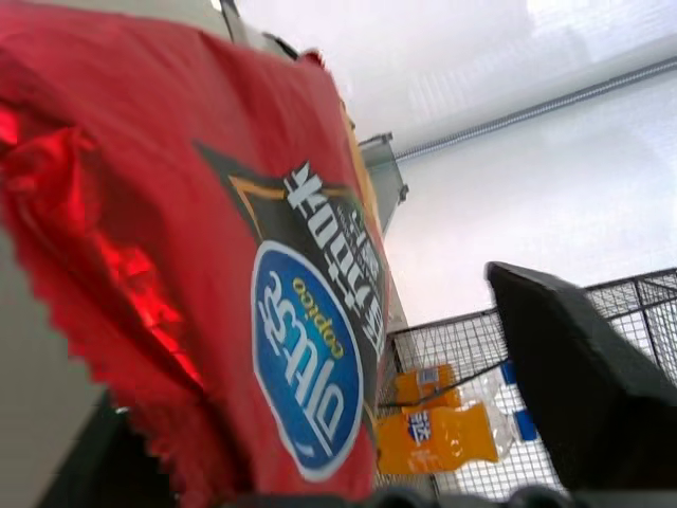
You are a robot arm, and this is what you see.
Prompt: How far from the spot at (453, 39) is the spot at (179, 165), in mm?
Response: About 835 mm

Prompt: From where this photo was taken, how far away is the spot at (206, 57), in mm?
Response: About 94 mm

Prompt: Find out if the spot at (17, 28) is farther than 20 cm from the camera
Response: No

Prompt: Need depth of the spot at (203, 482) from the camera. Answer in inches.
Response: About 2.7 in

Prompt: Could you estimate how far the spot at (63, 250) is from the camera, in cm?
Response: About 6.8 cm

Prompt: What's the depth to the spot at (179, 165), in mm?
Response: About 83 mm

